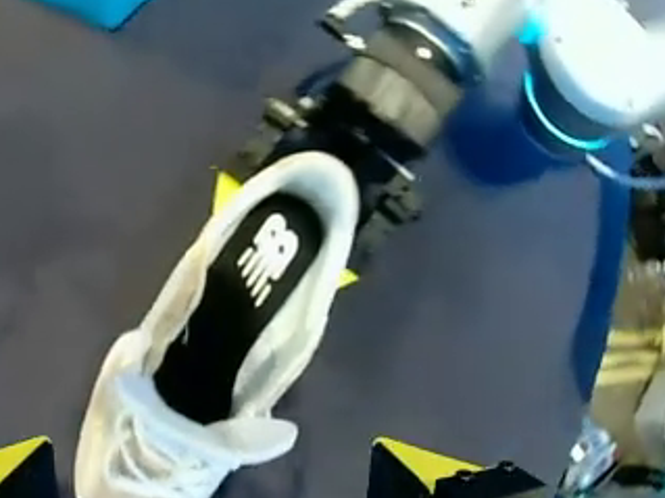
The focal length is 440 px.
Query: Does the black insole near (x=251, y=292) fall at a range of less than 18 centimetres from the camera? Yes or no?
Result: no
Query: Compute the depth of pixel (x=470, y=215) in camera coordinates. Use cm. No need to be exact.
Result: about 43 centimetres
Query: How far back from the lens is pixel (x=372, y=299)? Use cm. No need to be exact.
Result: about 37 centimetres
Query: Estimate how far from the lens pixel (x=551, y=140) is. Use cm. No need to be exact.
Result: about 36 centimetres
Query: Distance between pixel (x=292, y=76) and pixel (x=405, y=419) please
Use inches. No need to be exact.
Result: about 13 inches
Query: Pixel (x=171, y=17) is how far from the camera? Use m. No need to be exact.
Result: about 0.37 metres
